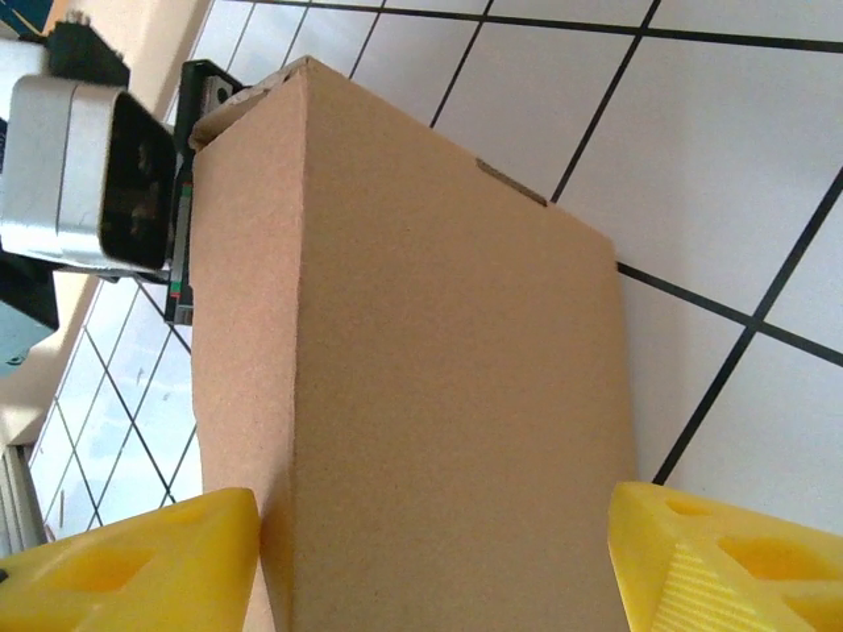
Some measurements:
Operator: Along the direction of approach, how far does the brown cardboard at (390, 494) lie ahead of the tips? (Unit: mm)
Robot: Around 9mm to go.
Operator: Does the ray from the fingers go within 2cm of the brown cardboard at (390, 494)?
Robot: Yes
